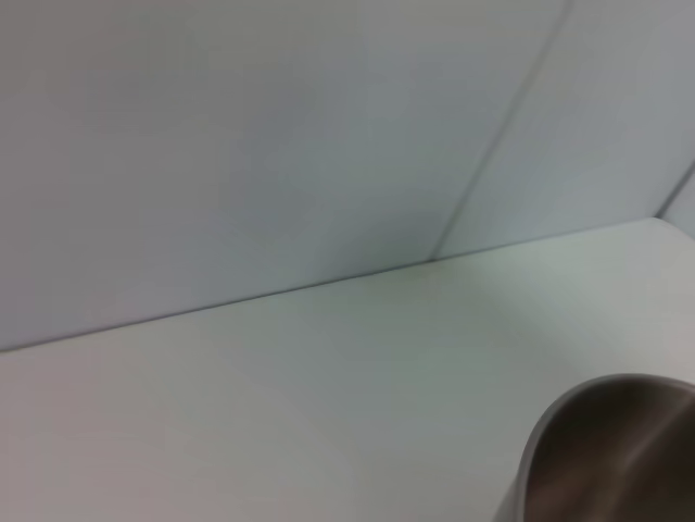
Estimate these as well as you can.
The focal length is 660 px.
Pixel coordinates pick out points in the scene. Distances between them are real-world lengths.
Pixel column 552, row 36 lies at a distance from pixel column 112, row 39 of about 0.28 m.
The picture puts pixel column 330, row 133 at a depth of 0.35 m.
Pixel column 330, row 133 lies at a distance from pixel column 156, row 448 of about 0.18 m.
